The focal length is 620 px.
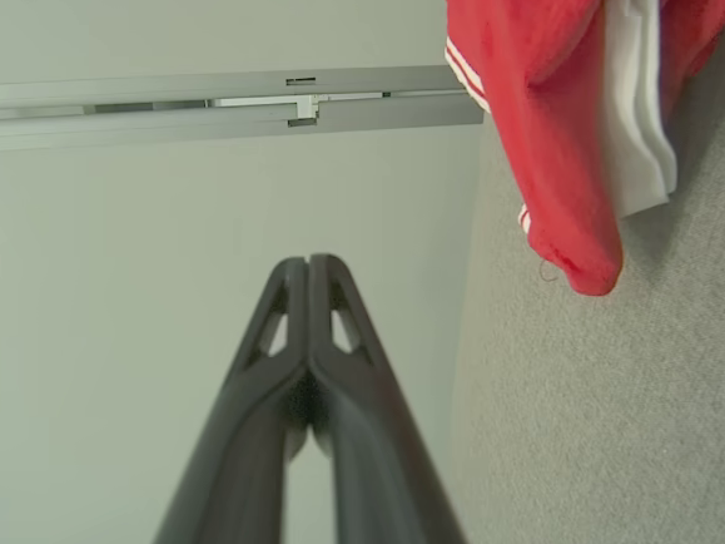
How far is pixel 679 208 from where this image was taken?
213 millimetres

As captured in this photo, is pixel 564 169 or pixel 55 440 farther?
pixel 55 440

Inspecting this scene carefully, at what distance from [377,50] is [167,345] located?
0.429 meters

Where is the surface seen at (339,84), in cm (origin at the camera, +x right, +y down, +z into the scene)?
(-2.2, -18.6, 60.7)

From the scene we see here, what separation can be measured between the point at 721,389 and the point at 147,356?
0.674 meters

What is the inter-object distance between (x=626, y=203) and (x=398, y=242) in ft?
1.679

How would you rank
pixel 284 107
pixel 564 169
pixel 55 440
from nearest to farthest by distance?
1. pixel 564 169
2. pixel 284 107
3. pixel 55 440

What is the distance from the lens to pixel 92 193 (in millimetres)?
636

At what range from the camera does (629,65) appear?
171mm

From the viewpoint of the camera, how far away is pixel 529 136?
18.6 cm

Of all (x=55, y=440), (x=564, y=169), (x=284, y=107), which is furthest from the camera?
(x=55, y=440)

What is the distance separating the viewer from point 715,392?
20.7 centimetres

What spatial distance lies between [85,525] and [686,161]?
38.09 inches

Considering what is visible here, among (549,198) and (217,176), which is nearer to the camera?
(549,198)

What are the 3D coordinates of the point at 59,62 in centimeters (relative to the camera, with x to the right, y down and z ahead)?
(-29.4, -20.4, 56.0)

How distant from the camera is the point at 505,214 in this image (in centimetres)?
35.1

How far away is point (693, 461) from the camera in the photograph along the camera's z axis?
0.220 m

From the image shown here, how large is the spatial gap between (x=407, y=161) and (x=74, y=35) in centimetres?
35.8

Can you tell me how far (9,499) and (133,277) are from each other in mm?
445

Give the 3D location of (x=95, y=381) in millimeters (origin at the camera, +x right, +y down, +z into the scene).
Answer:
(-339, 141, 770)

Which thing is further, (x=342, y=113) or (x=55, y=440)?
(x=55, y=440)

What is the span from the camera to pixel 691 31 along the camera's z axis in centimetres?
16.7

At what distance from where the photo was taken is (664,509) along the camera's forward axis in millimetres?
238
